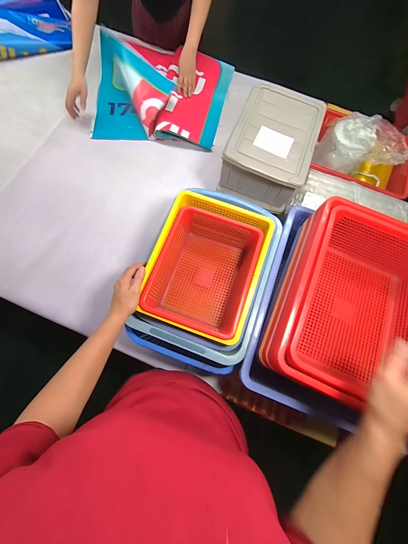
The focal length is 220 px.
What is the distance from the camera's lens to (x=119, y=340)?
0.554 meters

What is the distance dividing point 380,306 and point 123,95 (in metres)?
1.216

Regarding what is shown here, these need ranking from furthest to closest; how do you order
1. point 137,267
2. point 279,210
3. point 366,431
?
1. point 279,210
2. point 137,267
3. point 366,431

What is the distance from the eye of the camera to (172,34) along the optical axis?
3.089 feet

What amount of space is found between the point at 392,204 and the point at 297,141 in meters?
0.336

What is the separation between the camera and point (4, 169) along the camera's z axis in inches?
30.05

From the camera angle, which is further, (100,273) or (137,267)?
(100,273)

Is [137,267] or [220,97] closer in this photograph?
[137,267]

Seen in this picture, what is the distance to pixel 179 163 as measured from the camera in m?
0.817

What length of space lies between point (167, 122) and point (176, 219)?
528mm

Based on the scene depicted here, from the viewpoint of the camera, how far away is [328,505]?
0.911 ft

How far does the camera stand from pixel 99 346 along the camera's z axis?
38.9cm

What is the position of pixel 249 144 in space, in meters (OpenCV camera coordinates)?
(0.116, -0.325, 0.550)

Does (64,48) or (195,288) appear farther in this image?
(64,48)

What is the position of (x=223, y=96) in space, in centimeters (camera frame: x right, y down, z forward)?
(8.7, -76.7, 94.2)

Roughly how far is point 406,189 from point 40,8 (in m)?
1.739

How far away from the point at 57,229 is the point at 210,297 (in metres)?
0.557

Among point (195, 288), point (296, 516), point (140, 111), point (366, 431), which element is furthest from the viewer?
point (140, 111)

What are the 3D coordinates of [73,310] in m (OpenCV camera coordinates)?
(-0.372, 0.111, 0.617)

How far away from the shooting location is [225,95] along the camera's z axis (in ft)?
3.101

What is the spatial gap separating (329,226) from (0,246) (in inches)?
36.13

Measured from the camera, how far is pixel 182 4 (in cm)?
85.5

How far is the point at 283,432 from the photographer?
2.020 ft
